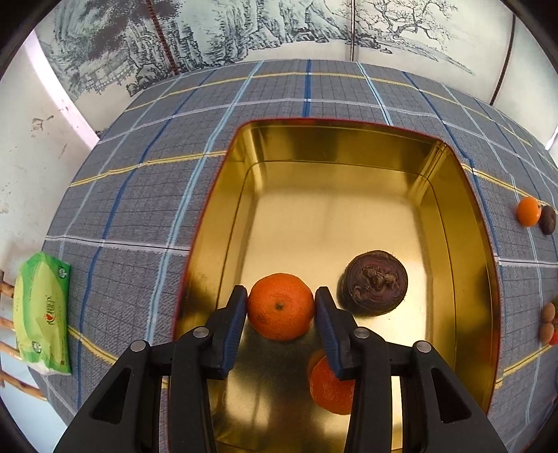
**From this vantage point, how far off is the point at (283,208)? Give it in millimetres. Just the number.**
167

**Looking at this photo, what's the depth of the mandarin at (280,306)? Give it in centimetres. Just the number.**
10.3

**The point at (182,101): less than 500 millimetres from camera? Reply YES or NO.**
YES

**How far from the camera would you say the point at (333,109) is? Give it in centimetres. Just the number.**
22.8

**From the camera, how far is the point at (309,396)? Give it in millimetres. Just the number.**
106

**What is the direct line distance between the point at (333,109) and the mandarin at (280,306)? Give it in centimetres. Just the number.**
23.9

